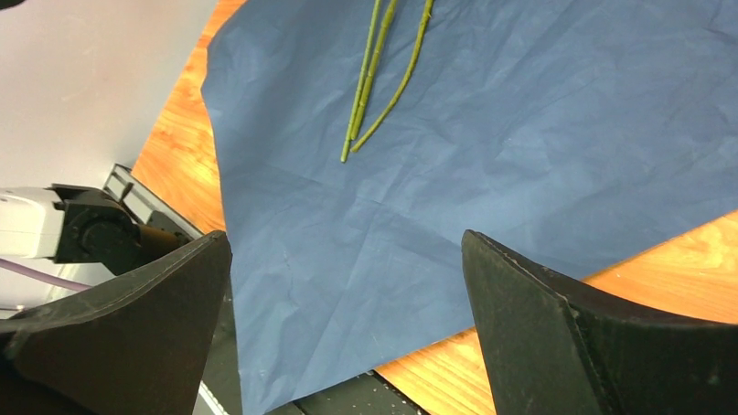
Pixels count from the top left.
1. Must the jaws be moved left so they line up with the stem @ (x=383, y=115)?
No.
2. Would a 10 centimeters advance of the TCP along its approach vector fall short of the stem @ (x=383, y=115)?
Yes.
